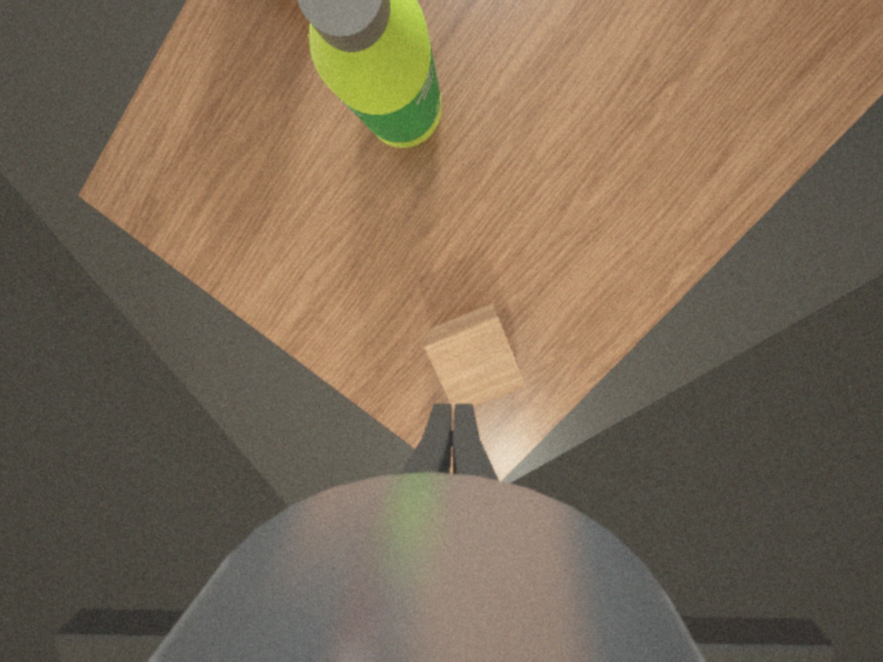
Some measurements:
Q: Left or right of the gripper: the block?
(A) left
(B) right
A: (B)
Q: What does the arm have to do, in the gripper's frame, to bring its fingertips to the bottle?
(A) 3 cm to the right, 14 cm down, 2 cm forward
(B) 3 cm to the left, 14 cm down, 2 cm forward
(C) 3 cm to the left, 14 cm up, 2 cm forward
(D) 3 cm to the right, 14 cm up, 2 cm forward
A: (C)
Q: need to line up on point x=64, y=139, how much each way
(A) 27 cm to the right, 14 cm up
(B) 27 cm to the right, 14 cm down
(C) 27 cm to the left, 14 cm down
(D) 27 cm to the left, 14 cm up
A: (D)
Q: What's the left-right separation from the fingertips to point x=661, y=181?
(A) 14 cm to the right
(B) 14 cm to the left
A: (A)
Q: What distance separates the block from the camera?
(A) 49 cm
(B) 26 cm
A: (B)
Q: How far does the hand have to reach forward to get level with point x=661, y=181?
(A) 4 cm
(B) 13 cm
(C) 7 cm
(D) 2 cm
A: (B)
